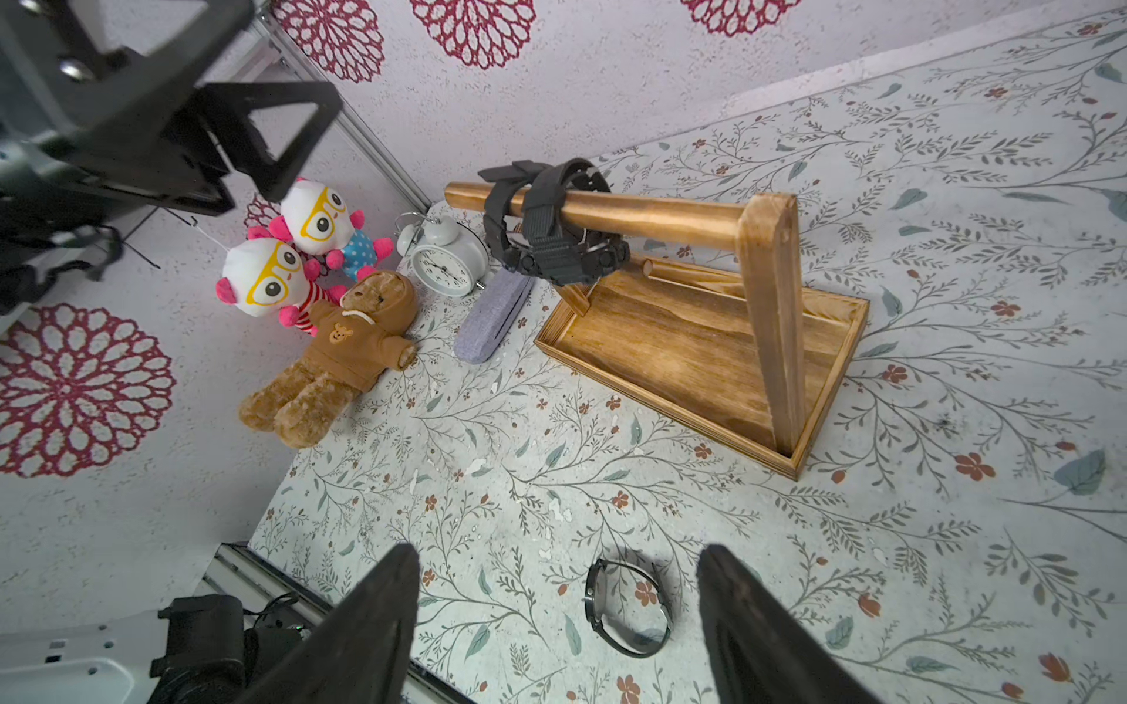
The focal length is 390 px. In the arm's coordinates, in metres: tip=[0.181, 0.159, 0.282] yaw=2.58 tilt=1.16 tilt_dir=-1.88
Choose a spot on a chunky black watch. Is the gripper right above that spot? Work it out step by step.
Chunky black watch: pixel (569, 255)
Spot straight below the gripper: (742, 626)
Error right in the picture ≈ -0.019 m
Error up in the picture ≈ 0.154 m
Picture right, in the arm's axes = (cos(yaw), sin(yaw)) = (cos(2.58), sin(2.58)) = (-0.846, 0.533)
Picture up, in the arm's axes = (-sin(yaw), cos(yaw)) = (-0.533, -0.846)
Move = error right * picture right + error up * picture up = -0.019 * (-0.846, 0.533) + 0.154 * (-0.533, -0.846) = (-0.066, -0.140) m
Goal = tip + move = (0.181, 0.159) + (-0.066, -0.140) = (0.115, 0.019) m
Length of the move = sqrt((-0.066)^2 + (-0.140)^2) = 0.155 m
Lined up (within 0.02 m)? 0.155 >= 0.02, so no
